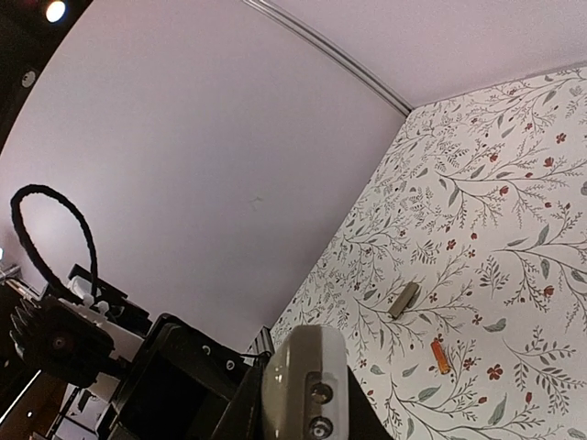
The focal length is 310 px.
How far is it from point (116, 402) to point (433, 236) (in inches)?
17.36

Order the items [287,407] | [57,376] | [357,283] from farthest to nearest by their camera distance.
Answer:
1. [357,283]
2. [57,376]
3. [287,407]

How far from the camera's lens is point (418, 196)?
20.97 inches

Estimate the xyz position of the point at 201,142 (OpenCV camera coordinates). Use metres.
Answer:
(-0.229, -0.189, 0.733)

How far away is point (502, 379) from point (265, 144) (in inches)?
27.33

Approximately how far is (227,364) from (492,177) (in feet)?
1.345

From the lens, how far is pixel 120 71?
0.659m

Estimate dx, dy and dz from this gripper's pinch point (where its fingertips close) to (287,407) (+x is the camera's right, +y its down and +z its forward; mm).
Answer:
(-3, -12, -33)

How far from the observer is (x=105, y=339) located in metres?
0.145

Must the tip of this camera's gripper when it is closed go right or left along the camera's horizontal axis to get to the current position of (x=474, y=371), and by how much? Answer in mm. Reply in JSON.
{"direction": "right", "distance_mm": 180}

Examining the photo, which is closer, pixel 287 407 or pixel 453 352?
pixel 287 407

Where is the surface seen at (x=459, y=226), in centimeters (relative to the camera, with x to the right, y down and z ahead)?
(23.0, 1.1, 39.7)

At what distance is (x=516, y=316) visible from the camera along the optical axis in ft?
0.808

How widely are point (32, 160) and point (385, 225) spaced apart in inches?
35.52

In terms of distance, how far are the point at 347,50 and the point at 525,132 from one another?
1.755 feet

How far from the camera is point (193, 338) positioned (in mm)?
160

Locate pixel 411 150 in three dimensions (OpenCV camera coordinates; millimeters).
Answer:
(259, -152, 652)

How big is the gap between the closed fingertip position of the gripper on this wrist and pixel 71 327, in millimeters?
117

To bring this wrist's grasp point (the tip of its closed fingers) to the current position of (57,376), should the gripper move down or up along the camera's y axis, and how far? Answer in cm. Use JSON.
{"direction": "down", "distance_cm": 2.7}

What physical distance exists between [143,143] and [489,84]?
2.601 ft

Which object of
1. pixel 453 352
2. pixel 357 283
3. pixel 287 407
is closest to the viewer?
pixel 287 407

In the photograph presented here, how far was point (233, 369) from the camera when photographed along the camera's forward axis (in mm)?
178

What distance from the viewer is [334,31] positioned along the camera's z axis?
684mm

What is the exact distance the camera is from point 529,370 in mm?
201

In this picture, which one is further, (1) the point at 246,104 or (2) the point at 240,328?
(2) the point at 240,328

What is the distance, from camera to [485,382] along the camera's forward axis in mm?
235
